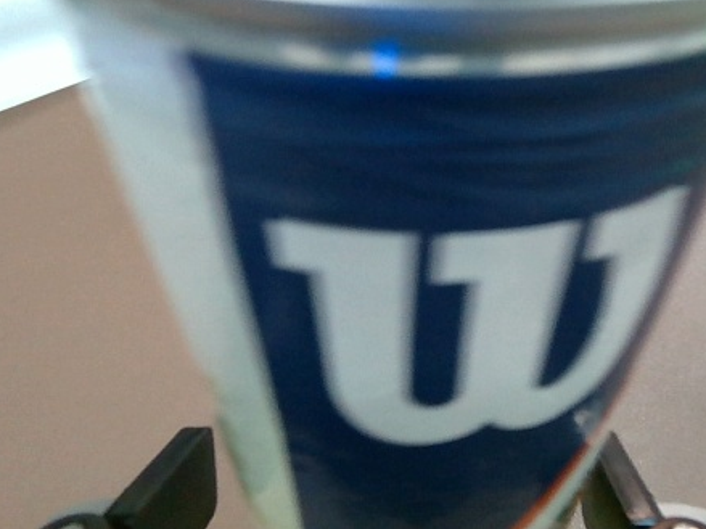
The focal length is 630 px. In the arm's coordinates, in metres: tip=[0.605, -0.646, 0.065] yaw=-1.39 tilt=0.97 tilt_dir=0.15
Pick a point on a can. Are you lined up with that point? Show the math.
Can: pixel (449, 256)
Spot straight below the gripper: (398, 466)
Error right in the image: about 0.009 m
Error up in the image: about -0.011 m, ignoring height (the point only appears above the landing spot because of the viewpoint)
Image right, in the arm's axes = (cos(yaw), sin(yaw)) = (cos(-1.39), sin(-1.39)) = (0.180, -0.984)
Image up, in the arm's axes = (-sin(yaw), cos(yaw)) = (0.984, 0.180)
Move = error right * image right + error up * image up = 0.009 * (0.180, -0.984) + (-0.011) * (0.984, 0.180) = (-0.009, -0.011) m
Goal = tip + move = (0.605, -0.646) + (-0.009, -0.011) = (0.596, -0.657) m
Distance to move = sqrt((-0.009)^2 + (-0.011)^2) = 0.014 m
Lined up (within 0.02 m)? 0.014 < 0.02, so yes
